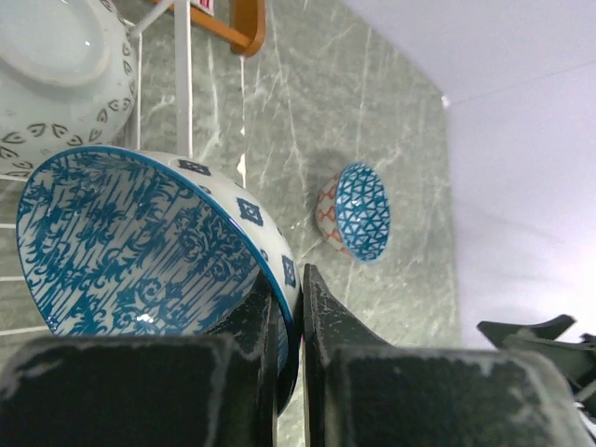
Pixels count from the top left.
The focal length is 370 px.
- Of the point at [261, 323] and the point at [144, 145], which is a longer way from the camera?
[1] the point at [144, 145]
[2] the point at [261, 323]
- 1
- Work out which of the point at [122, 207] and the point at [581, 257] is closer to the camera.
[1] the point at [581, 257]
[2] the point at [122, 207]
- 2
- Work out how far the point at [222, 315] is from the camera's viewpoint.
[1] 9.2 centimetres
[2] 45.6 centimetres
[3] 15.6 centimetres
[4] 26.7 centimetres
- 1
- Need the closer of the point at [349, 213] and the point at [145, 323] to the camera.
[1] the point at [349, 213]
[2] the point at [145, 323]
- 2
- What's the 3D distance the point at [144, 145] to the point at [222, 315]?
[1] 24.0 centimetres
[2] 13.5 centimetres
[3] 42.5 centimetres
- 1
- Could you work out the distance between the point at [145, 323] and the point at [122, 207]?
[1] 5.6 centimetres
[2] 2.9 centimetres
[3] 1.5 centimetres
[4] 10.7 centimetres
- 1
